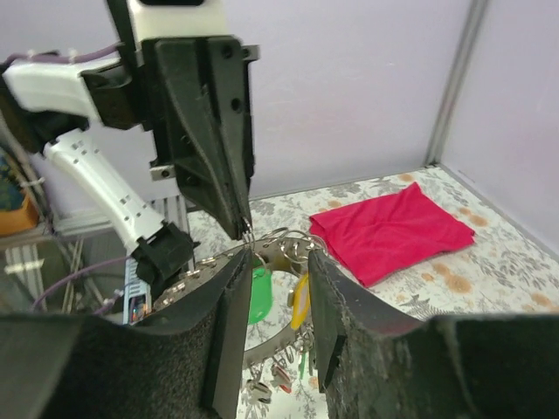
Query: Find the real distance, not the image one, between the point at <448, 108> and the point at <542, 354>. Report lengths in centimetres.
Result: Roughly 102.1 centimetres.
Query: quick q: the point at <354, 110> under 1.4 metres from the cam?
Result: yes
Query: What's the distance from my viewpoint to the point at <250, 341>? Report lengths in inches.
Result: 21.5 inches or so.
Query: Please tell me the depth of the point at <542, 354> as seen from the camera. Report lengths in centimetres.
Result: Estimated at 3.2 centimetres.
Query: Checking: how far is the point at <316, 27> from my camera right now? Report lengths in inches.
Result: The point at <316, 27> sits about 28.0 inches away.
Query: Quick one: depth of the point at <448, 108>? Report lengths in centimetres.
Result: Looks like 91.3 centimetres.
